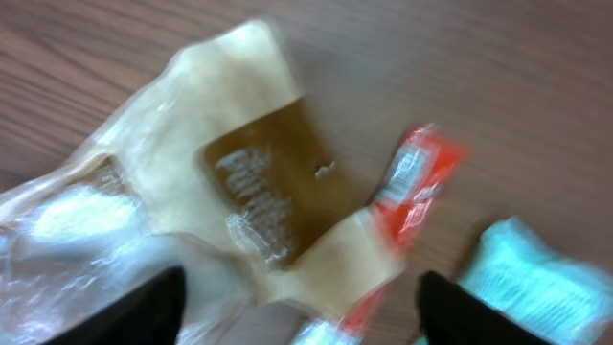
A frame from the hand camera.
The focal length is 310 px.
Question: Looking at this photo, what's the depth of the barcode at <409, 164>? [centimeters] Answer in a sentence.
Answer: The camera sees the barcode at <409, 164> at a depth of 17.8 cm.

